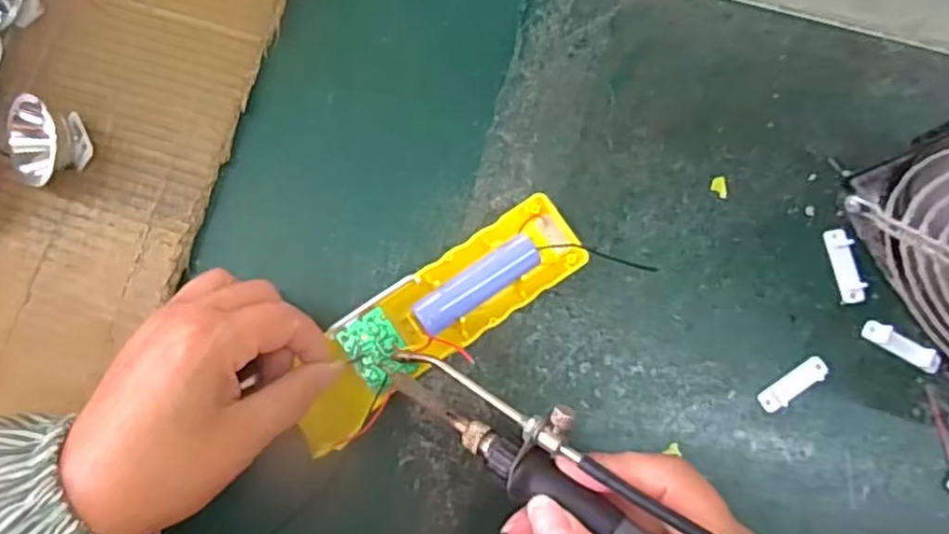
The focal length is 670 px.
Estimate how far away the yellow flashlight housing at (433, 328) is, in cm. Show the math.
Edge pixels: (299, 425), (567, 223)
Physical span ≈ 16.0 cm
Span in pixels = √((567 − 299)² + (425 − 223)²) = 336 px
Depth = focal length × physical span ÷ span in pixels = 670 × 16.0 ÷ 336 = 31.9 cm
